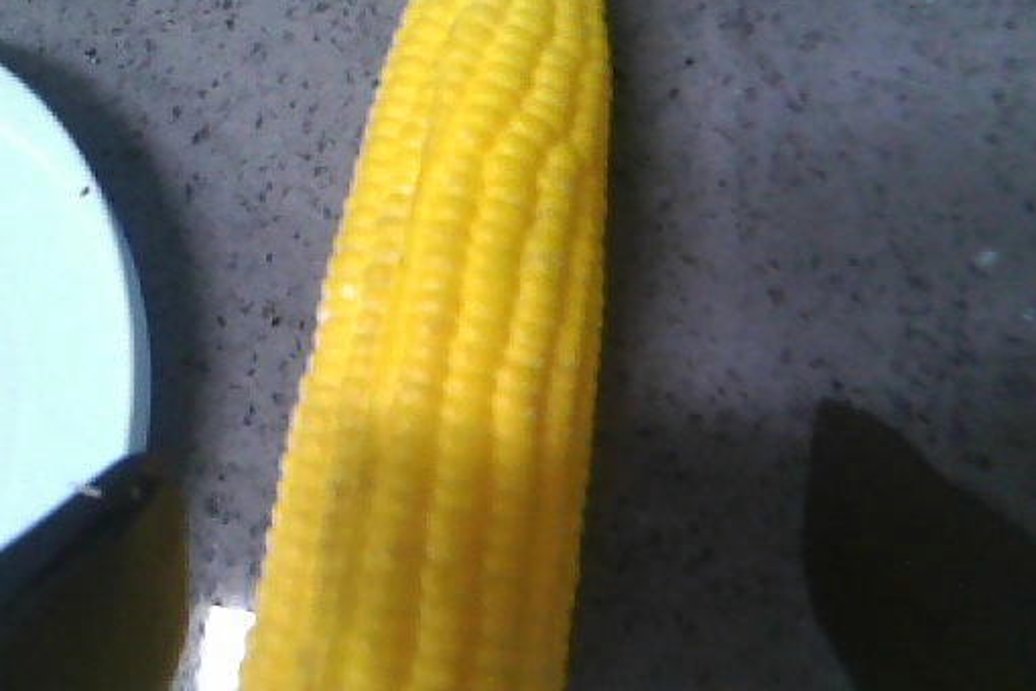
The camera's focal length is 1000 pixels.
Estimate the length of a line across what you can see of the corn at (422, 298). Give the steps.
True span ≈ 4.6 cm
Opposite edges: (325, 286), (597, 320)
Apparent span = √((597 − 325)² + (320 − 286)²) = 274 px
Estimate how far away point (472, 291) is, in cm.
15.6
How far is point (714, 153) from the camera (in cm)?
19.9
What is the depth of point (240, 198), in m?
0.223
